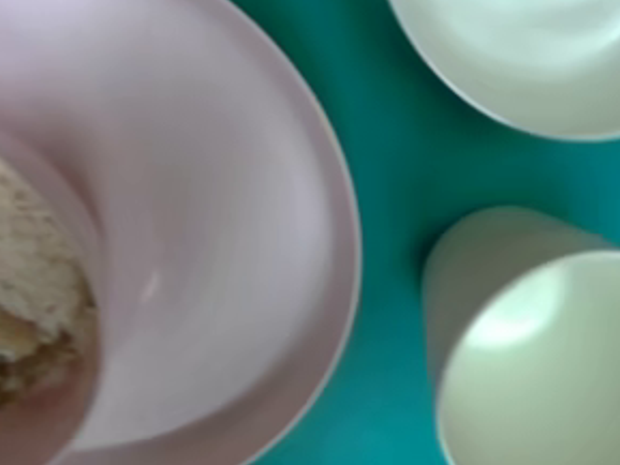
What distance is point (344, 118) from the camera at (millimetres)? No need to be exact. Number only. 232
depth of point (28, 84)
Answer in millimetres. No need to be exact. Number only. 225
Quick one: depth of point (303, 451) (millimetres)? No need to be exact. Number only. 268
